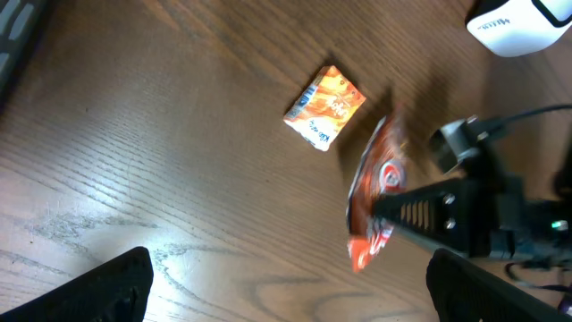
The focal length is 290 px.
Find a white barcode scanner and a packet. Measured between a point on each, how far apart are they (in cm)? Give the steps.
White barcode scanner: pixel (517, 26), depth: about 31.9 cm
Packet: pixel (320, 113), depth: about 29.3 cm
Gap in the image plane: about 24.4 cm
Depth gap = 31.9 - 29.3 = 2.6 cm
Total distance = sqrt(gap in the image plane^2 + depth gap^2) = sqrt(24.4^2 + 2.6^2) = 24.5 cm
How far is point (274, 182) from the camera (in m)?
0.326
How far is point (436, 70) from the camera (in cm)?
35.7
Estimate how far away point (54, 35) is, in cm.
23.5
